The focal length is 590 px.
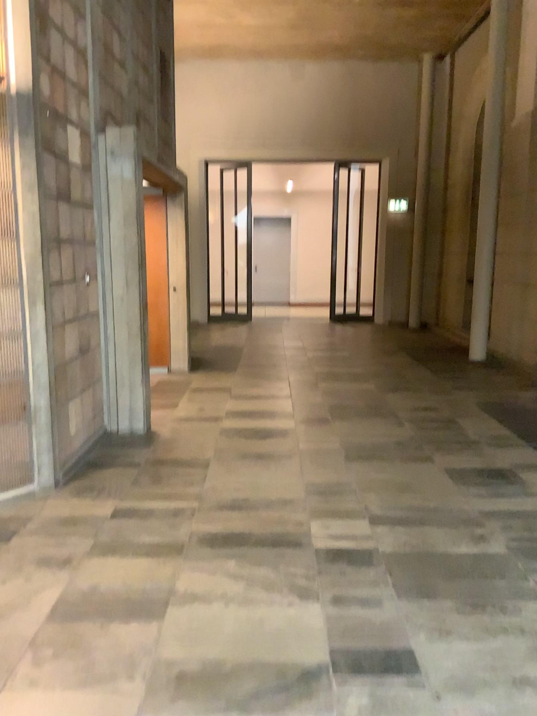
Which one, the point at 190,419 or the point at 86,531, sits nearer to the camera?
the point at 86,531

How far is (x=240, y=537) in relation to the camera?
2.91 m

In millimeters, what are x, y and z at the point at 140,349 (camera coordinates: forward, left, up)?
(4547, 975, 4)

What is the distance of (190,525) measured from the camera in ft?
9.94

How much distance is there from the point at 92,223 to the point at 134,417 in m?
1.46

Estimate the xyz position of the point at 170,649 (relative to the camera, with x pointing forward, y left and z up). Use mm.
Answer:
(2076, 338, -1043)

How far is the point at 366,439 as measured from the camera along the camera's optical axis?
445 centimetres

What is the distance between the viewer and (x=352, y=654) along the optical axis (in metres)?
2.06

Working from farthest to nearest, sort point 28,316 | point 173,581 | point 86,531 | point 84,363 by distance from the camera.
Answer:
point 84,363
point 28,316
point 86,531
point 173,581

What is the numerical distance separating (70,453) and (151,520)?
3.18 ft

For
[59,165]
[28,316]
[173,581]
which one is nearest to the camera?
[173,581]

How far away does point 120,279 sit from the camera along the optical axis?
446cm

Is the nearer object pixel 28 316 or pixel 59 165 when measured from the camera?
pixel 28 316

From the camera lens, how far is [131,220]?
4473mm

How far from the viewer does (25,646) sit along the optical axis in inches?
82.3

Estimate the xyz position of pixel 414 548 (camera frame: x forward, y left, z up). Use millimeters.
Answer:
(2807, -692, -935)

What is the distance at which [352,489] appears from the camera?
3.51 meters

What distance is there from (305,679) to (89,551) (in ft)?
4.17

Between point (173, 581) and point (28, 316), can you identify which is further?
point (28, 316)

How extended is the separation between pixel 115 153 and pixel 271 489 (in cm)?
269

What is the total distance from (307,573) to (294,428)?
216cm

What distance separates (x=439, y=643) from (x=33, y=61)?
132 inches

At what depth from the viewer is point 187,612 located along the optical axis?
2.30m
